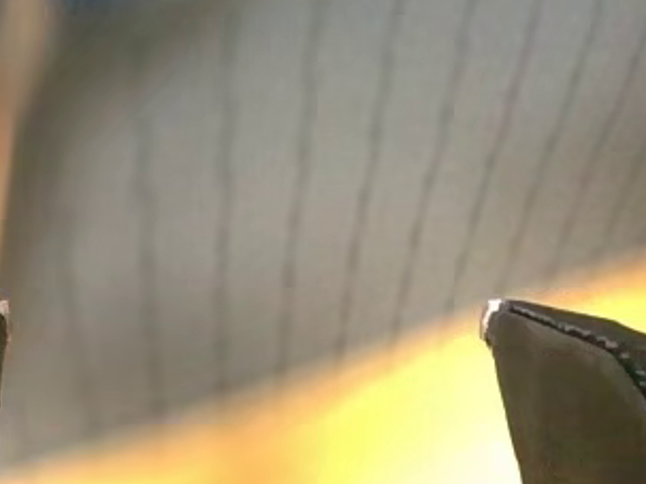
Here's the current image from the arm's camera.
Between the surface at (237, 442) and the surface at (199, 184), the one closer to the camera is the surface at (199, 184).
Between the surface at (450, 28) and the surface at (610, 235), the one closer to the camera is the surface at (450, 28).
The estimated depth of the surface at (617, 69) from the camera is 30 centimetres.
The surface at (563, 105) has a depth from the camera of 30 centimetres.
